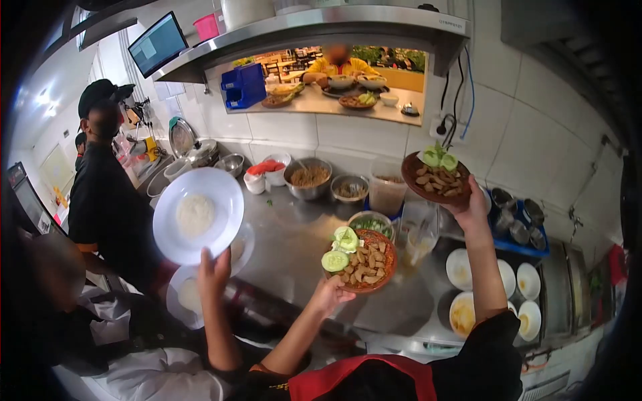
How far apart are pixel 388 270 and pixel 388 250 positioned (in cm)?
5.3

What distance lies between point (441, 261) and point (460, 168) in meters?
0.434

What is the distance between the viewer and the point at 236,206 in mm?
402

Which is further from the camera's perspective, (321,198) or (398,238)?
(321,198)

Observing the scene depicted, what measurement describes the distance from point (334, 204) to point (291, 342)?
0.677 meters

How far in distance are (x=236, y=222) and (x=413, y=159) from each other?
406 millimetres

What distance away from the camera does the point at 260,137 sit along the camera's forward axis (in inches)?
41.64

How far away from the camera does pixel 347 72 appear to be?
1247mm

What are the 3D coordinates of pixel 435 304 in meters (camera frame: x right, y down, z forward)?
(0.366, 0.334, 0.539)

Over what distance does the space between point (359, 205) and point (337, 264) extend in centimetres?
51.3

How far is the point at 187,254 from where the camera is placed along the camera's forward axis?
35.0 cm

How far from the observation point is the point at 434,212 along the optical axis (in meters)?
0.725

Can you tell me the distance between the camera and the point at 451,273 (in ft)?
1.819

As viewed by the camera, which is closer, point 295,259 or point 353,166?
point 295,259

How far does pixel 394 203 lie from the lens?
77.9cm

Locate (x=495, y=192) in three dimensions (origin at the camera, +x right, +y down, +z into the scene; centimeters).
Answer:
(71.6, -4.0, 63.3)

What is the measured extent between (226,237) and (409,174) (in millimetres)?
391

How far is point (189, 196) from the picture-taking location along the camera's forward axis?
38.7 cm

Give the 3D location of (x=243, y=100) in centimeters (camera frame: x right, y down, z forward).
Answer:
(-42.8, -54.5, 94.8)

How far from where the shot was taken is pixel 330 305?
384mm
